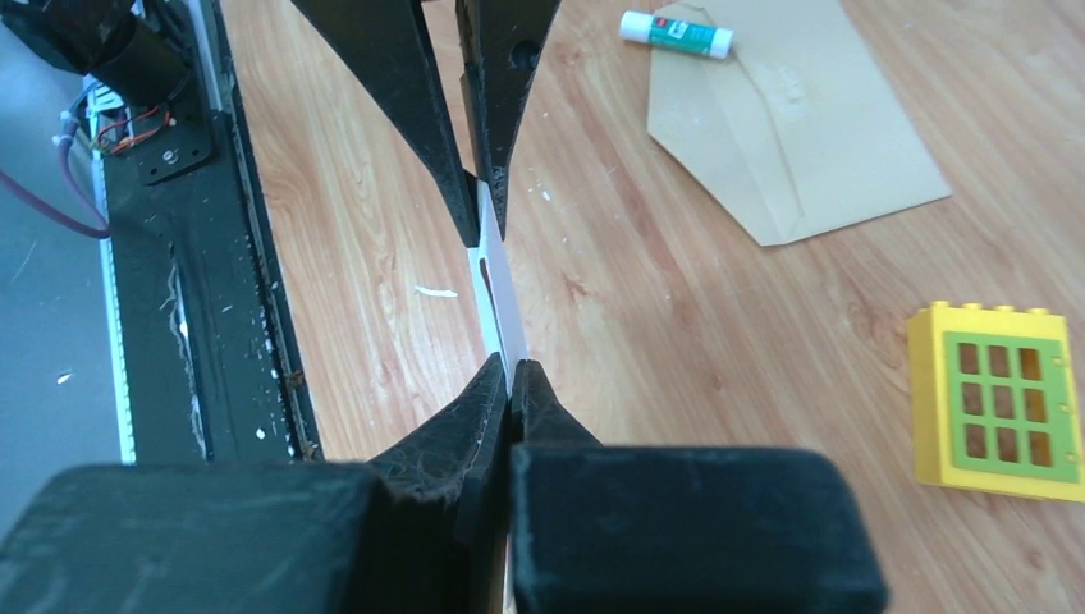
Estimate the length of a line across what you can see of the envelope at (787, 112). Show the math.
Real size ≈ 15.7 cm
Endpoints: (688, 171), (874, 61)
Size in the image = √((874 - 688)² + (171 - 61)²) = 216 px
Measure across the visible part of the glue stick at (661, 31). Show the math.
Real size ≈ 8.2 cm
Endpoints: (621, 24), (729, 45)
Size in the image = √((729 - 621)² + (45 - 24)²) = 110 px
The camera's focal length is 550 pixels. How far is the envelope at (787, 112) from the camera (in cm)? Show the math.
Depth = focal length · real size / size in the image = 550 · 15.7 / 216 = 40.0 cm
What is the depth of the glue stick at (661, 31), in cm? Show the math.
Depth = focal length · real size / size in the image = 550 · 8.2 / 110 = 41.0 cm
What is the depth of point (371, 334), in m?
0.396
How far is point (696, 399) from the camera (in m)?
0.343
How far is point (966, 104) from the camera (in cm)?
36.9
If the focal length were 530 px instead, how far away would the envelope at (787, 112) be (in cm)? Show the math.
Depth = focal length · real size / size in the image = 530 · 15.7 / 216 = 38.5 cm
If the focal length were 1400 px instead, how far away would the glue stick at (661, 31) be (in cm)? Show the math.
Depth = focal length · real size / size in the image = 1400 · 8.2 / 110 = 104.4 cm
